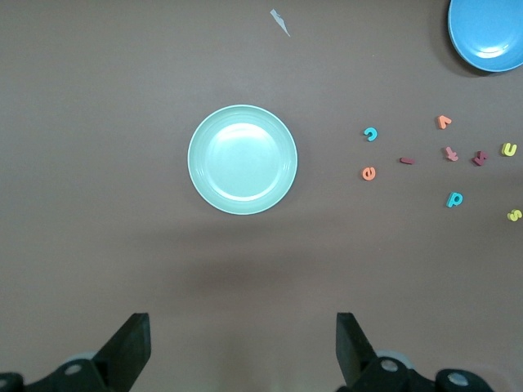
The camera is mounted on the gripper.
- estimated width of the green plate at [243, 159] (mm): 199
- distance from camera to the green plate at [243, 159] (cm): 59.4
